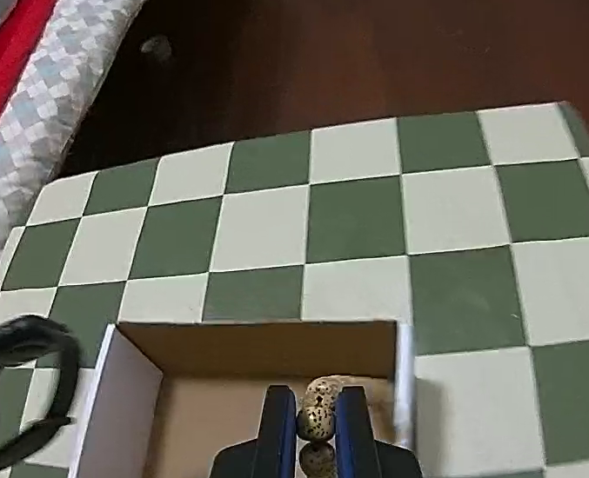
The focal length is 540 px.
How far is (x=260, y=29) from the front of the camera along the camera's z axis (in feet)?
4.964

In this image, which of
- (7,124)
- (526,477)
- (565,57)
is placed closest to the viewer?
(526,477)

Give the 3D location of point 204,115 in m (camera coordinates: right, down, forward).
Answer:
(-0.224, -0.309, 1.304)

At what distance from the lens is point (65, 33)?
0.775 m

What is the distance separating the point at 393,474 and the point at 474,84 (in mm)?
1201

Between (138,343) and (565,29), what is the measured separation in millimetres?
1359

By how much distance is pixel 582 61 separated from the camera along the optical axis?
1.130 m

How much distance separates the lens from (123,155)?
1289 millimetres

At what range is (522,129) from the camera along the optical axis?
43.0 centimetres

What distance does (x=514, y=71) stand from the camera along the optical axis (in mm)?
1152

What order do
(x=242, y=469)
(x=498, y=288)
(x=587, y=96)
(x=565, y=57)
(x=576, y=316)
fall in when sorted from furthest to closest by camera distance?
(x=565, y=57) > (x=587, y=96) > (x=498, y=288) > (x=576, y=316) > (x=242, y=469)

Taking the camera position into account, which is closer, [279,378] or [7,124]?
[279,378]

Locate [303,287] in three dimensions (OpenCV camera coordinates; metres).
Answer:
(0.006, 0.035, 0.387)

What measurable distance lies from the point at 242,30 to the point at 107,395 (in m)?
1.434

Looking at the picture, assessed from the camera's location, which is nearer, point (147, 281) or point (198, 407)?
point (198, 407)

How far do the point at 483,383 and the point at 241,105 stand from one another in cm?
109.9

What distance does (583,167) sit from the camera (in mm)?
391

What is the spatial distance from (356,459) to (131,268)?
38.2 centimetres

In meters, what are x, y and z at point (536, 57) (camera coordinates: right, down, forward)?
(0.585, -0.450, 1.165)

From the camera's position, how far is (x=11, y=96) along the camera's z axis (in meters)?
0.672

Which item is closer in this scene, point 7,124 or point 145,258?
point 145,258

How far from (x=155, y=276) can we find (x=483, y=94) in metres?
0.945

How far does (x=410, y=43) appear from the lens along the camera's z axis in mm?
1303
